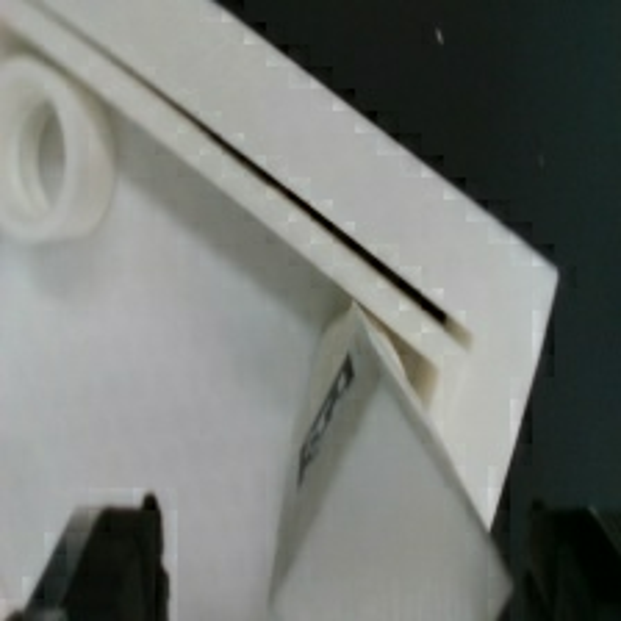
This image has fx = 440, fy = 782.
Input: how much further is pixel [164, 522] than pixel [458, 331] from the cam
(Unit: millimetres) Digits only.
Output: 32
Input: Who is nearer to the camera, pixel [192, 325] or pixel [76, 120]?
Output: pixel [76, 120]
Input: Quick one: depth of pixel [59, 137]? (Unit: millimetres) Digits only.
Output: 154
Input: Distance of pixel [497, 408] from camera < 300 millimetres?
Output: Yes.
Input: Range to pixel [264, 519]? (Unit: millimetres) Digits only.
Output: 165
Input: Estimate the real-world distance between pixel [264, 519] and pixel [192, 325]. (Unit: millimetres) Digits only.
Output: 49
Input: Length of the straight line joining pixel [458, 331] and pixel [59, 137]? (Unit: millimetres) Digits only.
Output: 140
